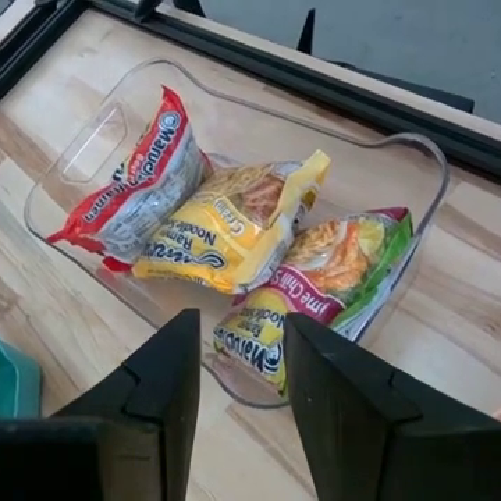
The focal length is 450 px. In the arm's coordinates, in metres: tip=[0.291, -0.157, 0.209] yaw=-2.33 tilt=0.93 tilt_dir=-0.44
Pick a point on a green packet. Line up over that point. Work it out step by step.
Green packet: at (373, 292)
Where the gripper would land: (349, 434)
Offset right in the image ≈ 0.030 m
Offset up in the image ≈ 0.054 m
Image right, in the arm's axes = (cos(yaw), sin(yaw)) = (cos(-2.33), sin(-2.33)) = (-0.688, -0.725)
Image up, in the arm's axes = (-sin(yaw), cos(yaw)) = (0.725, -0.688)
Move = offset right × image right + offset up × image up = 0.030 × (-0.688, -0.725) + 0.054 × (0.725, -0.688) = (0.019, -0.059) m
New position = tip + move = (0.291, -0.157) + (0.019, -0.059) = (0.310, -0.216) m
Length of the move = √(0.019² + (-0.059)²) = 0.062 m
Lined up to begin with (within 0.02 m)? 0.062 ≥ 0.02, so no
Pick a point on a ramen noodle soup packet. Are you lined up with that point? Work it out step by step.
Ramen noodle soup packet: at (343, 256)
Where the gripper would land: (349, 434)
Offset right in the image ≈ 0.018 m
Offset up in the image ≈ 0.079 m
Image right, in the arm's axes = (cos(yaw), sin(yaw)) = (cos(-2.33), sin(-2.33)) = (-0.688, -0.725)
Image up, in the arm's axes = (-sin(yaw), cos(yaw)) = (0.725, -0.688)
Move = offset right × image right + offset up × image up = 0.018 × (-0.688, -0.725) + 0.079 × (0.725, -0.688) = (0.045, -0.067) m
New position = tip + move = (0.291, -0.157) + (0.045, -0.067) = (0.336, -0.224) m
Length of the move = √(0.045² + (-0.067)²) = 0.081 m
Lined up (within 0.02 m)? 0.081 ≥ 0.02, so no
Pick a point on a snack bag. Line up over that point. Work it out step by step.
Snack bag: at (219, 245)
Where the gripper would land: (349, 434)
Offset right in the image ≈ -0.057 m
Offset up in the image ≈ 0.106 m
Image right, in the arm's axes = (cos(yaw), sin(yaw)) = (cos(-2.33), sin(-2.33)) = (-0.688, -0.725)
Image up, in the arm's axes = (-sin(yaw), cos(yaw)) = (0.725, -0.688)
Move = offset right × image right + offset up × image up = -0.057 × (-0.688, -0.725) + 0.106 × (0.725, -0.688) = (0.116, -0.032) m
New position = tip + move = (0.291, -0.157) + (0.116, -0.032) = (0.407, -0.189) m
Length of the move = √(0.116² + (-0.032)²) = 0.120 m
Lined up to begin with (within 0.02 m)? 0.120 ≥ 0.02, so no
